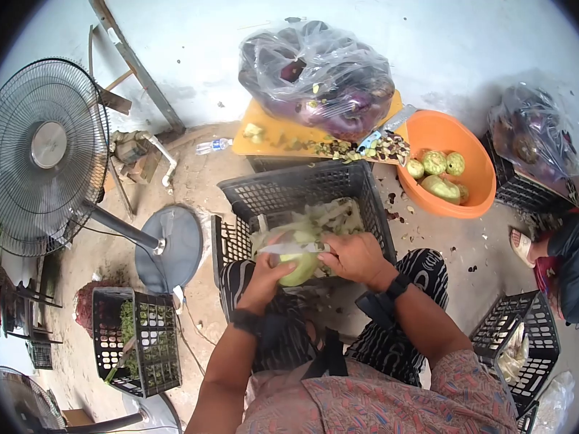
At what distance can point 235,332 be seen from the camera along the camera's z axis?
0.341 meters

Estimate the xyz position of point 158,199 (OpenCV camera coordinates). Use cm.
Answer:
(-72.6, -10.6, 107.4)

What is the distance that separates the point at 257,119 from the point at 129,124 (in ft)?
3.903

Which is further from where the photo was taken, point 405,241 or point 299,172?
point 405,241

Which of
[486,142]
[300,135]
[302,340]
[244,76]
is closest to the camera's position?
[302,340]

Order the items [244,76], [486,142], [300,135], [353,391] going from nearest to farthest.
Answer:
1. [353,391]
2. [244,76]
3. [300,135]
4. [486,142]

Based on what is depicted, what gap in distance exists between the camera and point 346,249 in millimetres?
359

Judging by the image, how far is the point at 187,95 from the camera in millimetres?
1009

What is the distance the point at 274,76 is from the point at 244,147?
0.974ft

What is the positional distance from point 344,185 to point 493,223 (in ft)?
2.602

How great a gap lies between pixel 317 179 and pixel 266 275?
421 mm

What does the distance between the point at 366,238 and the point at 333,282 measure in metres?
0.439

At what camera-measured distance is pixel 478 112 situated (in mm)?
699

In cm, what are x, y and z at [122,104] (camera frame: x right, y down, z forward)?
(-89.8, -61.5, 82.6)

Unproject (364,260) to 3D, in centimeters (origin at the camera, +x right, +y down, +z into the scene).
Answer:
(12.4, 7.1, 34.8)

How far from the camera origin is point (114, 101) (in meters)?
0.764

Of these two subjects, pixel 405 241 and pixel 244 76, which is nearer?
pixel 244 76

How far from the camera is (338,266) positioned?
1.193 feet

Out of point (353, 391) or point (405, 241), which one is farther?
point (405, 241)

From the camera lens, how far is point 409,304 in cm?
29.2

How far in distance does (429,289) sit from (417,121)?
866mm

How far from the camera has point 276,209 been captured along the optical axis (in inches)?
34.80

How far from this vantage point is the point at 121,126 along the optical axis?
121.9 cm
